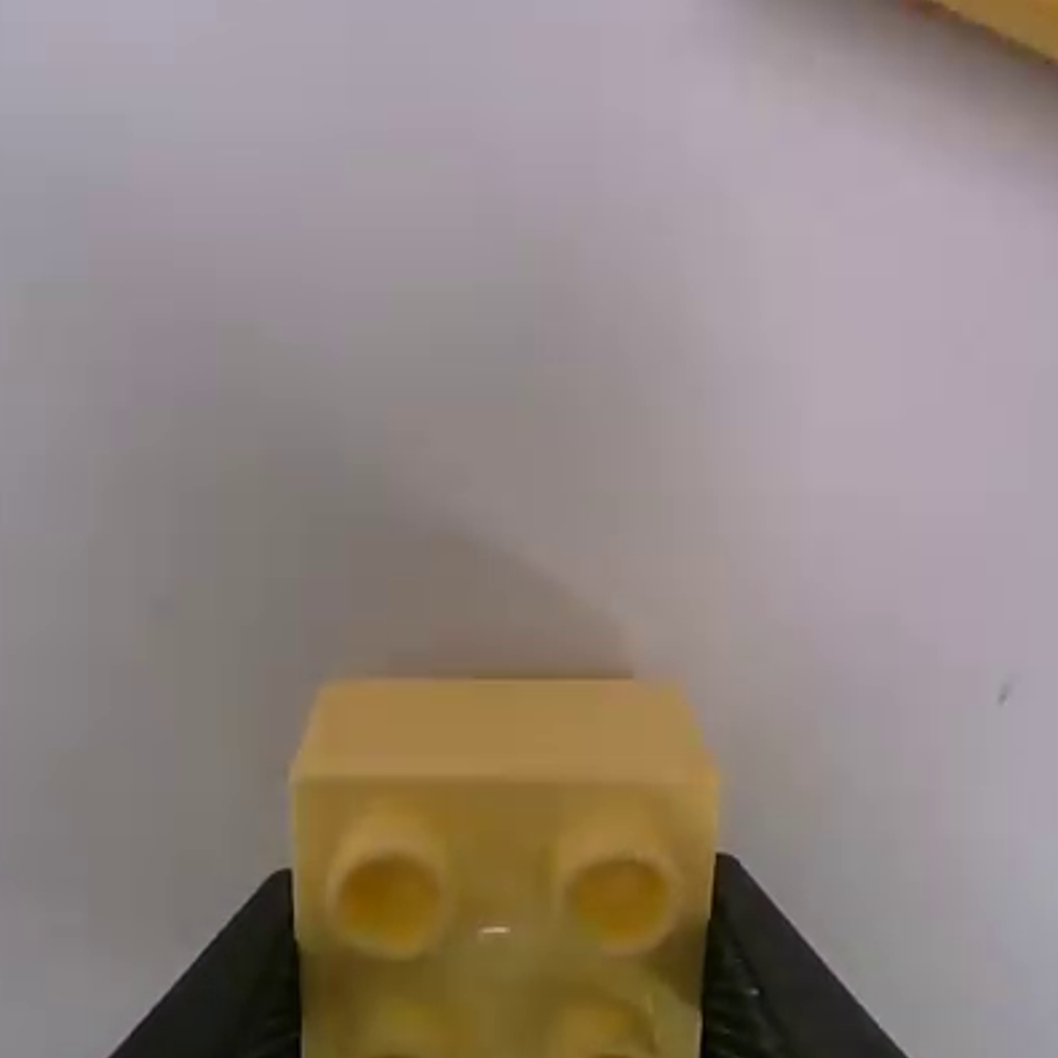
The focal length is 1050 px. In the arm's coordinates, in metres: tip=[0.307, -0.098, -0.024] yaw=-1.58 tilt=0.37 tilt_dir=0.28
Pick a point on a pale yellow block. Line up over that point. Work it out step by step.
Pale yellow block: at (500, 789)
Spot straight below the gripper: (501, 922)
Error right in the image ≈ 0.002 m
Error up in the image ≈ 0.017 m
Image right, in the arm's axes = (cos(yaw), sin(yaw)) = (cos(-1.58), sin(-1.58)) = (-0.009, -1.000)
Image up, in the arm's axes = (-sin(yaw), cos(yaw)) = (1.000, -0.009)
Move = error right × image right + error up × image up = 0.002 × (-0.009, -1.000) + 0.017 × (1.000, -0.009) = (0.017, -0.002) m
New position = tip + move = (0.307, -0.098) + (0.017, -0.002) = (0.324, -0.100) m
Length of the move = √(0.017² + (-0.002)²) = 0.017 m
Lined up already (within 0.02 m)? 0.017 < 0.02, so yes
